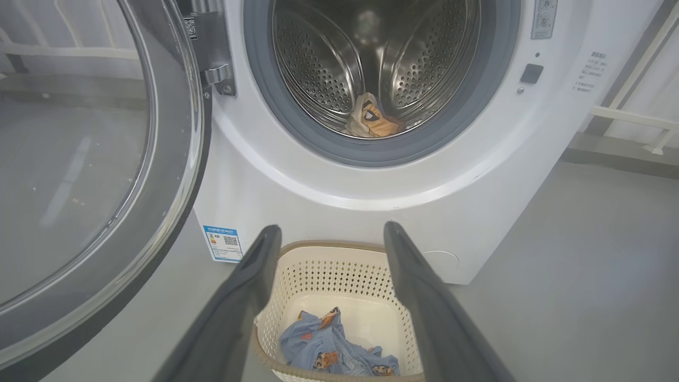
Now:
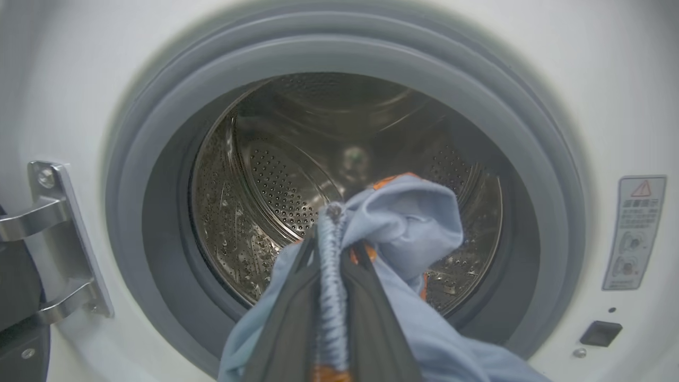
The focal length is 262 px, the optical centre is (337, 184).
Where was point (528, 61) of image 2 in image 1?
out of view
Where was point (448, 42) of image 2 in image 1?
out of view
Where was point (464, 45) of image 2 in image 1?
out of view
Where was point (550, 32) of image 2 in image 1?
out of view
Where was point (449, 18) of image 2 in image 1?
out of view
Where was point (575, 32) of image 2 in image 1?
out of view
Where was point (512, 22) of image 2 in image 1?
out of view
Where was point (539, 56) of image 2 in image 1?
out of view
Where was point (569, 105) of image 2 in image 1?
out of view
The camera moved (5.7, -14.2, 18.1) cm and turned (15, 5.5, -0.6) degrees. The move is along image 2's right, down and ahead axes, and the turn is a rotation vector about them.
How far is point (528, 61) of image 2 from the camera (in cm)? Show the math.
Same point in image 1: out of view, so can't triangulate
Depth: about 11.4 cm
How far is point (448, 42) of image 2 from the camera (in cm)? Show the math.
Same point in image 1: out of view, so can't triangulate
Depth: about 11.0 cm
